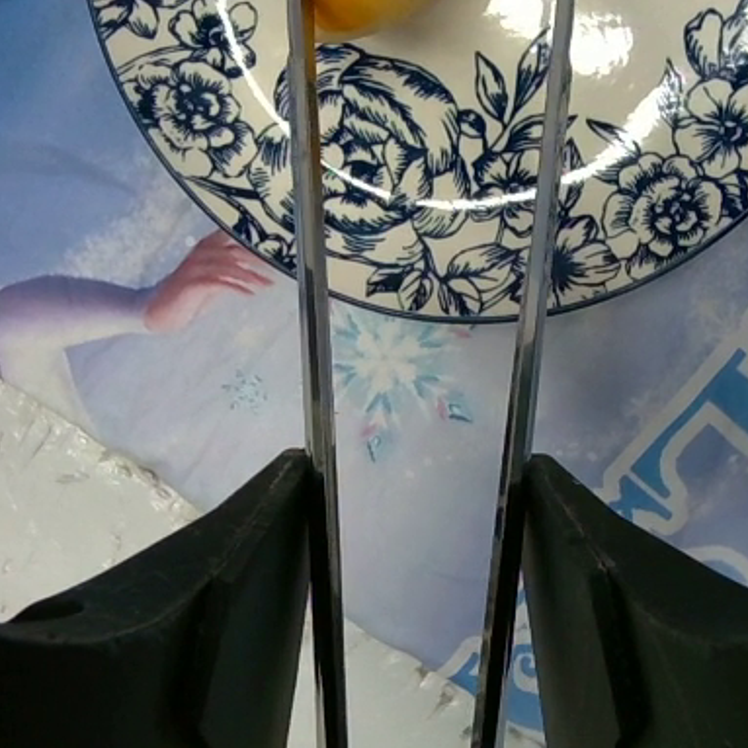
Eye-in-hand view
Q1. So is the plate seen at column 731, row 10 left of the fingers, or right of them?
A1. Pretty sure it's right.

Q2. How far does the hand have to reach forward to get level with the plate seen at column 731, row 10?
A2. About 4.8 inches.

